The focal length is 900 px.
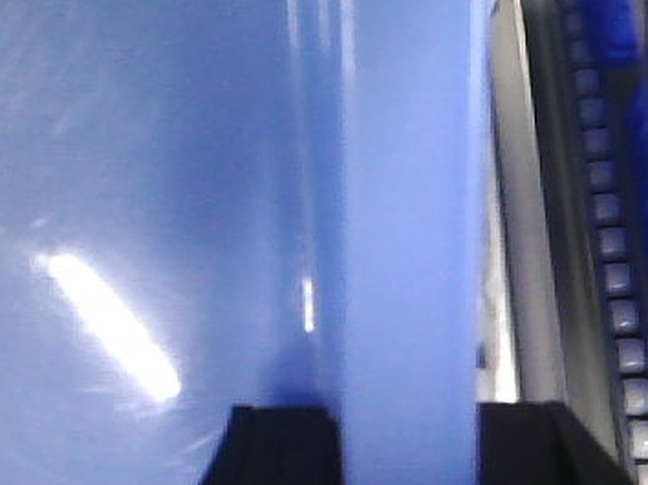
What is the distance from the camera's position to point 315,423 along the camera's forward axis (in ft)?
0.337

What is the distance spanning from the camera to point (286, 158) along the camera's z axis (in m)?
0.153

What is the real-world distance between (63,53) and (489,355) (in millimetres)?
276

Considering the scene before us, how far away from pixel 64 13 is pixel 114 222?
3.9 cm

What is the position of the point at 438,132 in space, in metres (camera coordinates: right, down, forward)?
(0.011, -0.010, 0.084)

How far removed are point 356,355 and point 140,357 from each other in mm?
78

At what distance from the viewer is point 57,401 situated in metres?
0.164

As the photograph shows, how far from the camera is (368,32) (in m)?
0.083

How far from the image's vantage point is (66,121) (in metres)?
0.162

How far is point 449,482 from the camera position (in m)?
0.090

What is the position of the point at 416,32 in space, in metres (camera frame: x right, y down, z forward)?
(0.009, -0.020, 0.083)

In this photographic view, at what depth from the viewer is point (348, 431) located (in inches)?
3.60

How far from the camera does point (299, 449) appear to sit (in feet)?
0.321

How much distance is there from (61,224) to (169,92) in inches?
1.18

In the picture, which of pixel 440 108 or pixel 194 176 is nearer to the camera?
pixel 440 108
